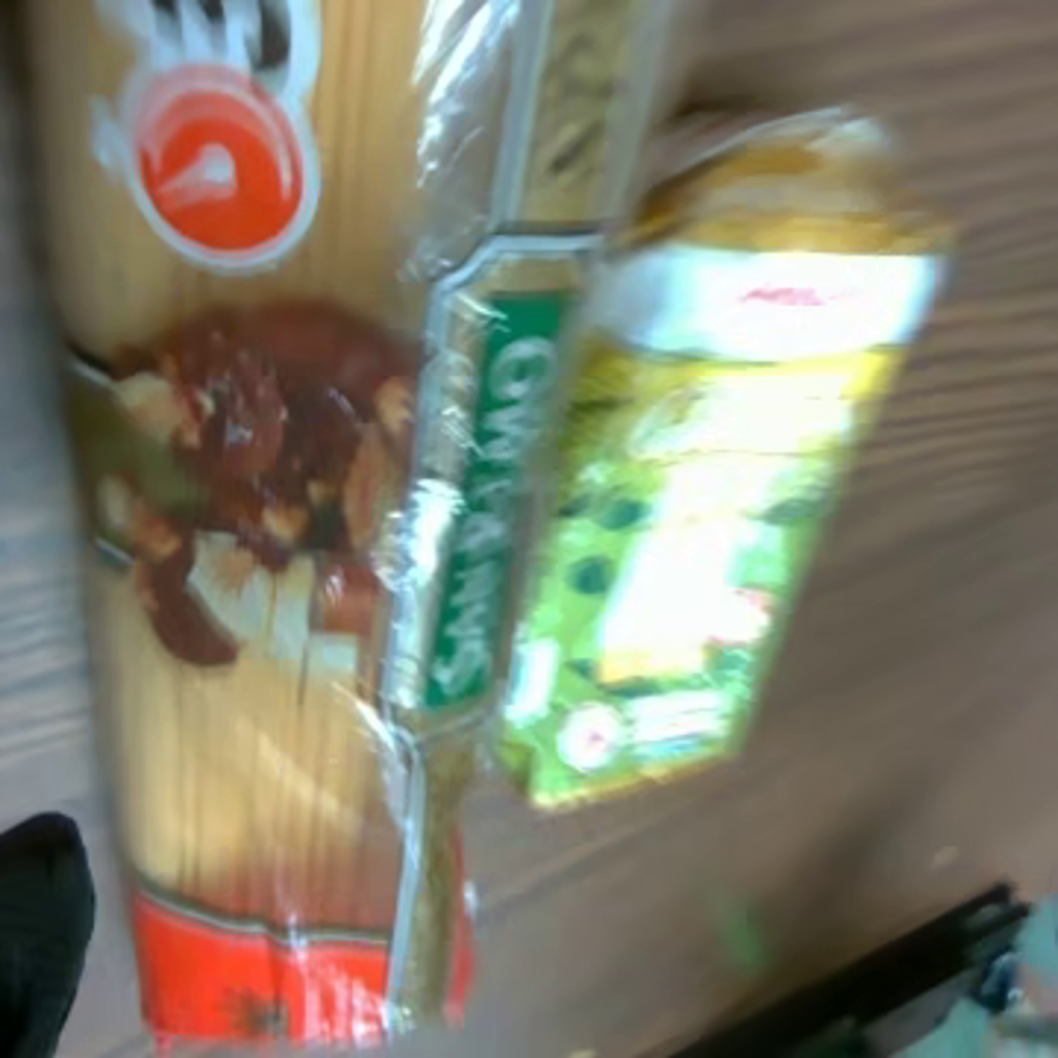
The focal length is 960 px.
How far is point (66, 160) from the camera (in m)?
0.101
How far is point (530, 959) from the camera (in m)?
0.316
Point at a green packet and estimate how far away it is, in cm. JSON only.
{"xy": [756, 312], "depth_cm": 14.1}
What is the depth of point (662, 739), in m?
0.210
